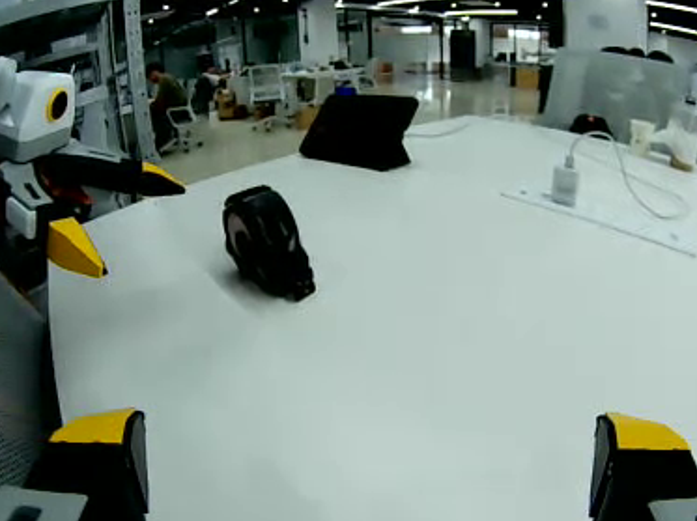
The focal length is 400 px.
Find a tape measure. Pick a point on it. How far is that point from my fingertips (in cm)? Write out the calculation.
Where the fingertips would meet: at (382, 405), depth: about 12.5 cm
Tape measure: at (268, 238), depth: about 32.7 cm
Forward = object depth - fingertip depth = 32.7 - 12.5 = 20.2 cm
Right of the fingertips: about -9.1 cm
Down from the fingertips: about -5.0 cm
Total distance = sqrt(forward^2 + right^2 + down^2) = sqrt(20.2^2 + (-9.1)^2 + (-5.0)^2) = 22.7 cm
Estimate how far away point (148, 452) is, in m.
0.186
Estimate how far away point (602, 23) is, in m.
4.246
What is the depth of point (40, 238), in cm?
19.2
